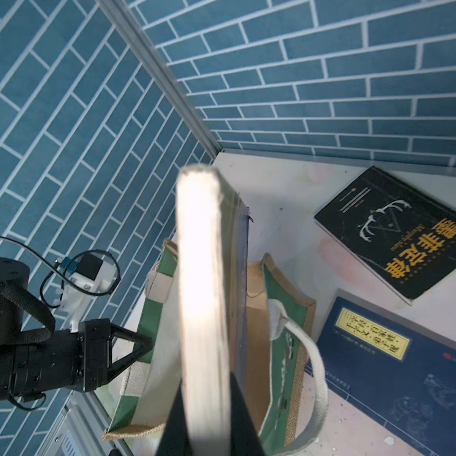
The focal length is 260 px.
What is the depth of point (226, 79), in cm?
53.8
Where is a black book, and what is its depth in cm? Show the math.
Pixel: (413, 239)
Endpoints: (369, 267), (430, 197)
Apparent span = sqrt((430 - 369)^2 + (267 - 197)^2) = 93 px
Actual span ≈ 15.0 cm
Distance from the camera = focal length * actual span / apparent span = 260 * 15.0 / 93 = 41.9 cm
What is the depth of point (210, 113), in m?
0.667
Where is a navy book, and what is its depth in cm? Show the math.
Pixel: (408, 376)
Endpoints: (376, 420), (419, 326)
Apparent span = sqrt((419 - 376)^2 + (420 - 326)^2) = 103 px
Actual span ≈ 14.0 cm
Distance from the camera = focal length * actual span / apparent span = 260 * 14.0 / 103 = 35.3 cm
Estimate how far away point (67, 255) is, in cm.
56.5
